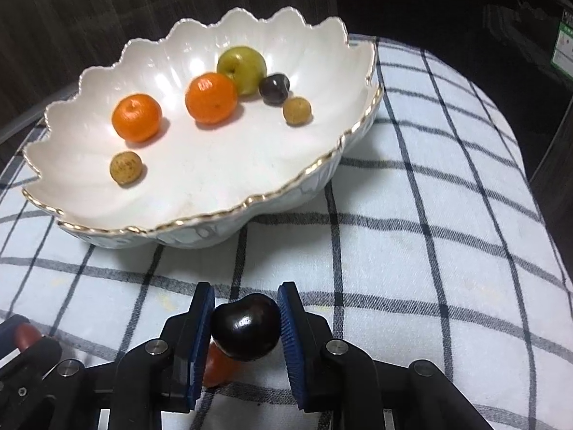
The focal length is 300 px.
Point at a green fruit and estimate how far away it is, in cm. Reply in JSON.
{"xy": [241, 69], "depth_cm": 23.9}
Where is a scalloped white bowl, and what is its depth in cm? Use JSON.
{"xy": [193, 226], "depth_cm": 11.7}
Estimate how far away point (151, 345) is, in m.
0.08
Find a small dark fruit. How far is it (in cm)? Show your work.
Location: (273, 88)
Edges: (258, 90), (289, 90)
Size in the image = 289 - 258 = 31 px
Actual size ≈ 2.7 cm
Depth = focal length · actual size / size in the image = 300 · 2.7 / 31 = 26.1 cm
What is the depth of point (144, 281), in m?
0.18
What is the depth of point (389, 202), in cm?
17.7
